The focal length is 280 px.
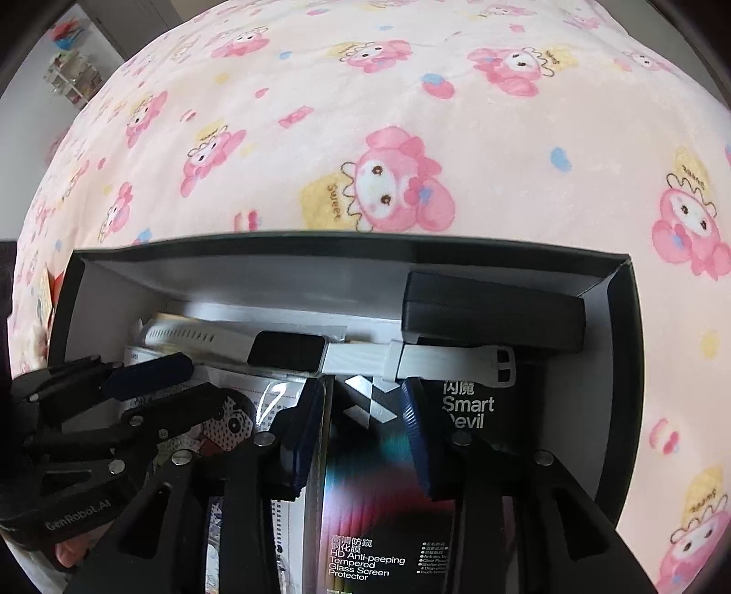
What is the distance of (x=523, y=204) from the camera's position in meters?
0.16

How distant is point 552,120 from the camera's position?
0.443ft

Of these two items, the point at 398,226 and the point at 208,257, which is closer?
the point at 208,257

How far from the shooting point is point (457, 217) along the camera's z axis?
17.3cm

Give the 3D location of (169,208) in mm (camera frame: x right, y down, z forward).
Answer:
(-207, -111, 236)

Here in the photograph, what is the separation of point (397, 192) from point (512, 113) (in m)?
0.12

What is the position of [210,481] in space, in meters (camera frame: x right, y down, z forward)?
(-0.044, 0.049, 0.062)

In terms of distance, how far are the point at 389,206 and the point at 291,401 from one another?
0.458 feet

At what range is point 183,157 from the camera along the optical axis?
0.25 m

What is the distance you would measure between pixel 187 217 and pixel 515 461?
0.992 feet

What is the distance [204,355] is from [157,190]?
24.2 centimetres

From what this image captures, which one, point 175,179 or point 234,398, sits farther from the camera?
point 175,179

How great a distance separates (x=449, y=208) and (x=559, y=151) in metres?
0.10

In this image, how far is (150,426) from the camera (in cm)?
8.5

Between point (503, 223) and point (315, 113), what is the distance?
0.642 ft

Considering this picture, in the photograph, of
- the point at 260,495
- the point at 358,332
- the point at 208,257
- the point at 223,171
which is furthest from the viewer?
the point at 223,171

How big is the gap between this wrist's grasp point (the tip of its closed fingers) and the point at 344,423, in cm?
2.6

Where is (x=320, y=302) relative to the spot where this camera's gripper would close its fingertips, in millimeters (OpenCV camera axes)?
(-25, -42, 32)

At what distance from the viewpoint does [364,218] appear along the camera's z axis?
0.612 feet

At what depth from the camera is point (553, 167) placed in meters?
0.14

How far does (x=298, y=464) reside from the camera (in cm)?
7.3

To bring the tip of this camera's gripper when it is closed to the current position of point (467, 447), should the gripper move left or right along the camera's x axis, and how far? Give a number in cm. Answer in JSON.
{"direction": "right", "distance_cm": 3.1}

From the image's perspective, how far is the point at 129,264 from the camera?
0.14 meters

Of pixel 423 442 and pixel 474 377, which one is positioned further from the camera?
pixel 474 377

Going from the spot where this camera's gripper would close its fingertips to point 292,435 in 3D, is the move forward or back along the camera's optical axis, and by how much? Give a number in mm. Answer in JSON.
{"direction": "back", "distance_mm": 46}

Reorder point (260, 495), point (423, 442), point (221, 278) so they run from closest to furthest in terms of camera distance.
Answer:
point (260, 495), point (423, 442), point (221, 278)

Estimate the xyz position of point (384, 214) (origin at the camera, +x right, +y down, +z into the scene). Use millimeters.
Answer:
(16, -66, 184)
